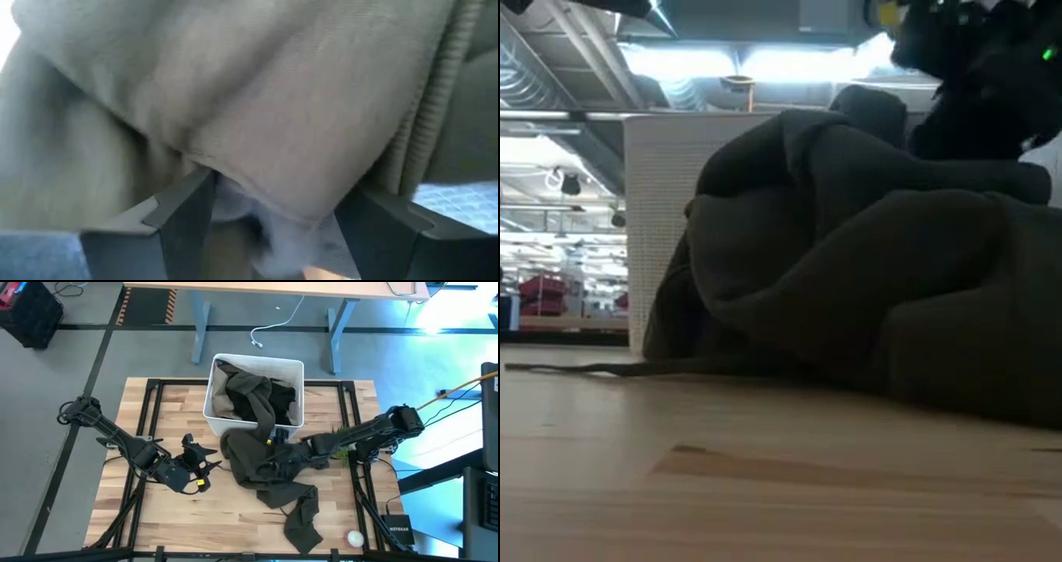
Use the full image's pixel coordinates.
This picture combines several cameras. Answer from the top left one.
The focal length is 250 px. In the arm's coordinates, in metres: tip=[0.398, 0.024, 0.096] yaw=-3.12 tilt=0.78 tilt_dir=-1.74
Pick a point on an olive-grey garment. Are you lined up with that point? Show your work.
Olive-grey garment: at (272, 171)
Where the gripper would land if lowered straight down: (272, 182)
Error right in the image ≈ -0.006 m
Error up in the image ≈ -0.001 m
Image right, in the arm's axes = (cos(yaw), sin(yaw)) = (cos(-3.12), sin(-3.12)) = (-1.000, -0.022)
Image up, in the arm's axes = (-sin(yaw), cos(yaw)) = (0.022, -1.000)
Move = error right * image right + error up * image up = -0.006 * (-1.000, -0.022) + (-0.001) * (0.022, -1.000) = (0.006, 0.001) m
Target = tip + move = (0.398, 0.024) + (0.006, 0.001) = (0.404, 0.025) m
Length of the move = sqrt(0.006^2 + 0.001^2) = 0.006 m
Lined up (within 0.02 m)? 0.006 < 0.02, so yes
